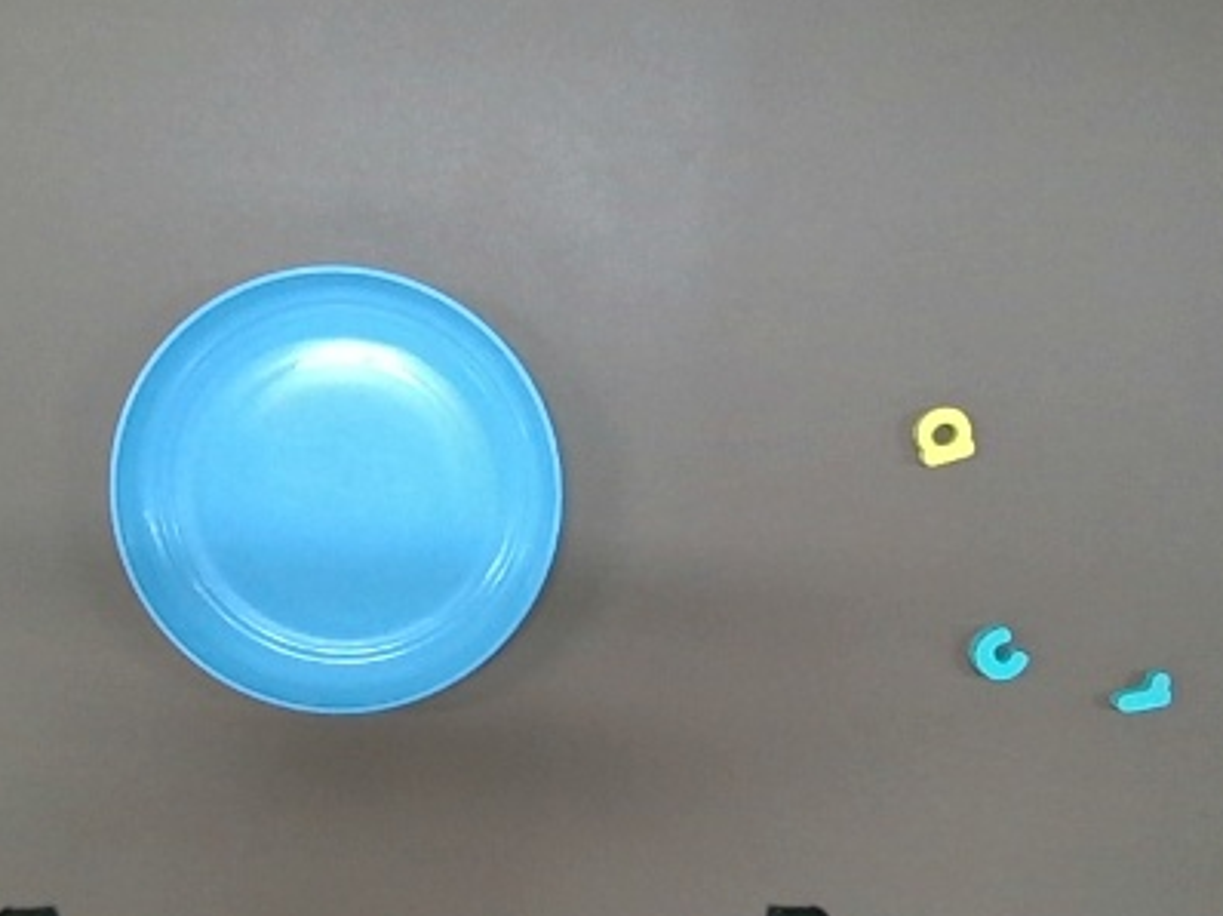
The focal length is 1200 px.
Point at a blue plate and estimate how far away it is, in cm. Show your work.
Position in the image: (336, 453)
Opposite edges: (112, 490), (560, 490)
Size in the image = 560 - 112 = 448 px
Physical size ~ 19.7 cm
Depth = focal length * physical size / size in the image = 1200 * 19.7 / 448 = 52.8 cm
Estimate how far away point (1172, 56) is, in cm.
52.4
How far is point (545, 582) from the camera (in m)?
0.551
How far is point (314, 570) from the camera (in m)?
0.543
